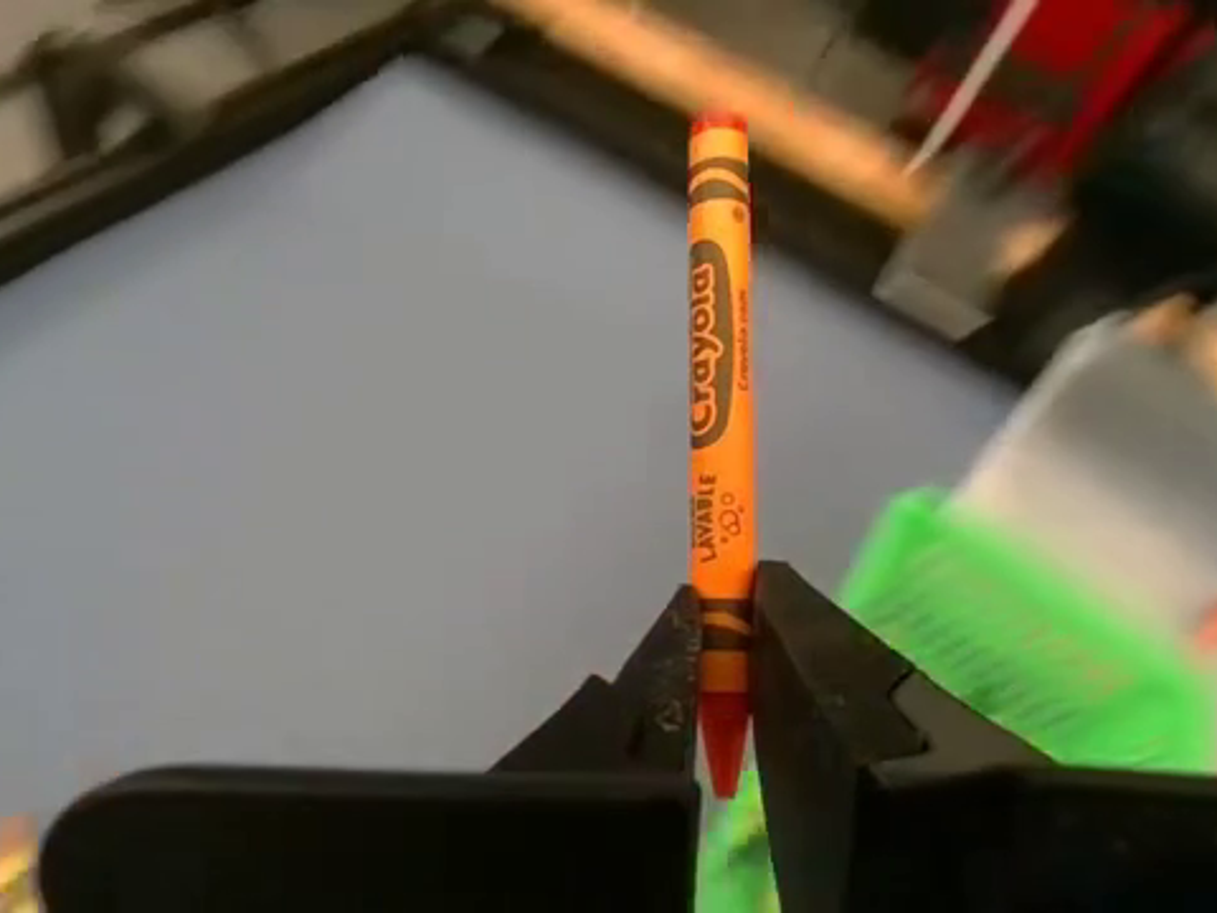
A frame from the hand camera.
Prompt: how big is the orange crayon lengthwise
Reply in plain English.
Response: Along its longest axis, the orange crayon measures 9.0 cm.

